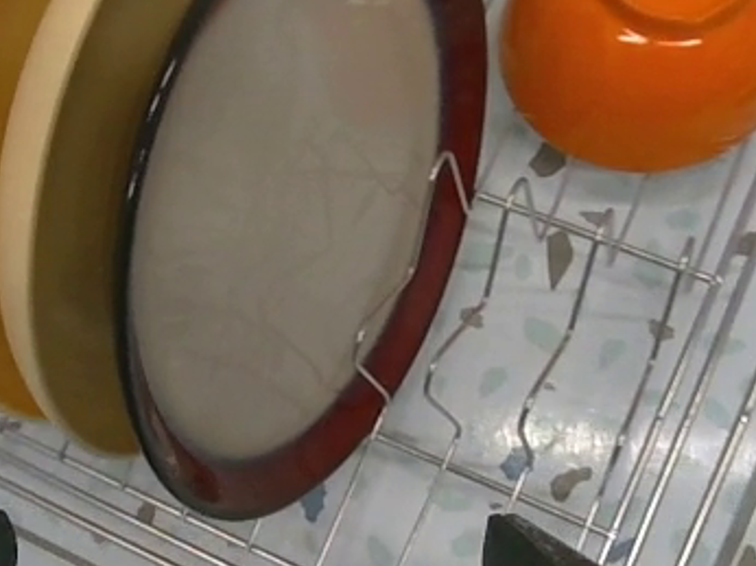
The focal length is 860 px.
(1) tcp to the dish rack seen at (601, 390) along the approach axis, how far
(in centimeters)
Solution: 15.7
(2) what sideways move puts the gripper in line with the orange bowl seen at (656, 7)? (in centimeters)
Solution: right: 13.8
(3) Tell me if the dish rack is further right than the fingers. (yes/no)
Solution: Yes
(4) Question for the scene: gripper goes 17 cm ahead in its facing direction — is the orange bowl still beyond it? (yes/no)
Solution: Yes
